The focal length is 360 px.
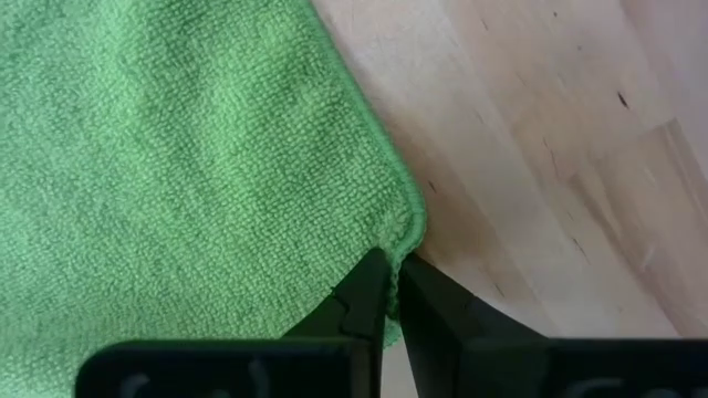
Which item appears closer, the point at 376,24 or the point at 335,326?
the point at 335,326

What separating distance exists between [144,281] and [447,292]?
97mm

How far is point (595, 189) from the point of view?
8.5 centimetres

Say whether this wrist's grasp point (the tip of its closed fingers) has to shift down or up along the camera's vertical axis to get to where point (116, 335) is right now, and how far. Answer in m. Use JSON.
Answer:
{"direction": "down", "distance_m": 0.026}

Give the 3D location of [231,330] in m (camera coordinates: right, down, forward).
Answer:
(-0.040, 0.041, 0.114)

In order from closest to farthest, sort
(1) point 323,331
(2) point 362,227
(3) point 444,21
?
(1) point 323,331, (3) point 444,21, (2) point 362,227

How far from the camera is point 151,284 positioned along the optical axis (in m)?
0.115

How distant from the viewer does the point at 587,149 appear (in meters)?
0.083

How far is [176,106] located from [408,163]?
6.8 centimetres

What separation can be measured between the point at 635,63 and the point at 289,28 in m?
0.083

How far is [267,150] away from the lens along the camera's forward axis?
0.331 feet

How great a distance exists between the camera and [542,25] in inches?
3.14

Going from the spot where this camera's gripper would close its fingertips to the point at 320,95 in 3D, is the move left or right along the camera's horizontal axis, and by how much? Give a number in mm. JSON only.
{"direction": "left", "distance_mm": 20}

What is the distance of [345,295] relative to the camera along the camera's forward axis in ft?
0.244

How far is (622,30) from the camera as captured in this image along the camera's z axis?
77 millimetres

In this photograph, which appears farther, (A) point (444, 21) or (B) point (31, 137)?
(B) point (31, 137)

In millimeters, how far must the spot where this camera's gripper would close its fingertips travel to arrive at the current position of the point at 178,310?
70

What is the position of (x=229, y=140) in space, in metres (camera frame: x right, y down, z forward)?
(-0.036, -0.018, 0.102)

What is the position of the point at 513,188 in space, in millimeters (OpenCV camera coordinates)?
(39, -3, 88)

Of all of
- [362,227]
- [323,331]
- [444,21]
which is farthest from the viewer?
[362,227]

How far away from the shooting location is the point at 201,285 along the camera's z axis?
0.112 meters

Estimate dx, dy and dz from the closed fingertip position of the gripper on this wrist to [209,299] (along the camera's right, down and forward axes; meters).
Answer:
(-0.057, 0.012, 0.003)

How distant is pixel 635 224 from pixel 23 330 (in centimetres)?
19.2

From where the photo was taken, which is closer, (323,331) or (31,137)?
(323,331)

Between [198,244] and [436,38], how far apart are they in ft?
0.292

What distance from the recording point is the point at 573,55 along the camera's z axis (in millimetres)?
80
